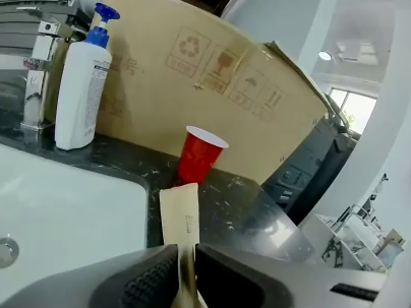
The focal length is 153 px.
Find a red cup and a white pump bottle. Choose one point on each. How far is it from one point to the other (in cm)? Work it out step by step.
Red cup: at (198, 156), depth ≈ 22.4 cm
White pump bottle: at (81, 86), depth ≈ 16.1 cm
Gap in the image plane ≈ 17.6 cm
Depth gap = 22.4 − 16.1 = 6.3 cm
Distance = √(gap in the image plane² + depth gap²) = √(17.6² + 6.3²) = 18.7 cm
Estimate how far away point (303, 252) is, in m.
0.20
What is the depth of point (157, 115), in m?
0.27
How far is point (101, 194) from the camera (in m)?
0.16
